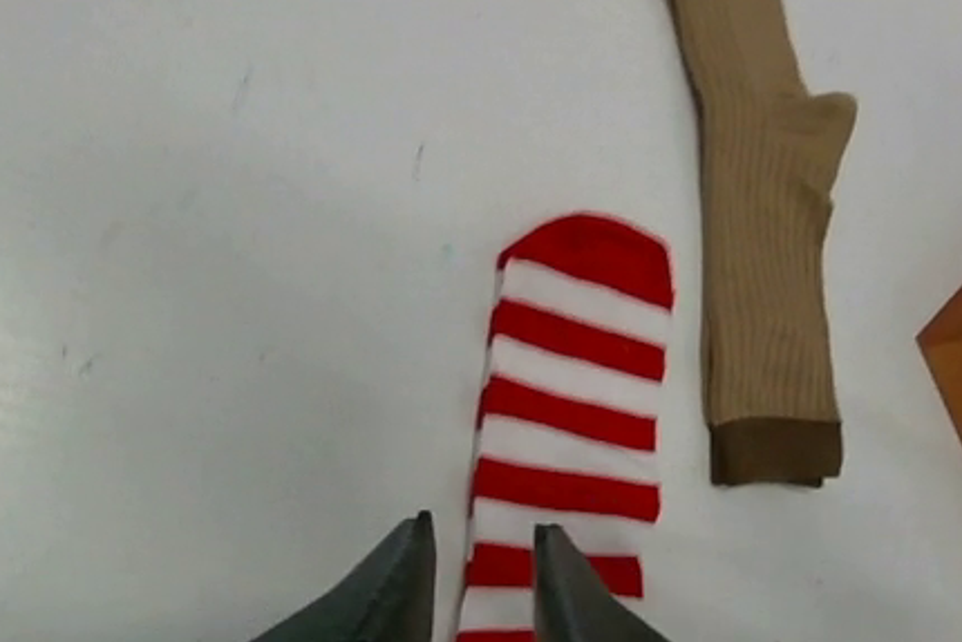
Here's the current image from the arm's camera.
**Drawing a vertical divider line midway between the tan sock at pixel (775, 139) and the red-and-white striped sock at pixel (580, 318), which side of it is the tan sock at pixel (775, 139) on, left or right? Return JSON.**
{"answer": "right"}

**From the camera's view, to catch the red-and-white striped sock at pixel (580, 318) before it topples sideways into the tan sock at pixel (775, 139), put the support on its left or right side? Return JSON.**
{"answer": "right"}

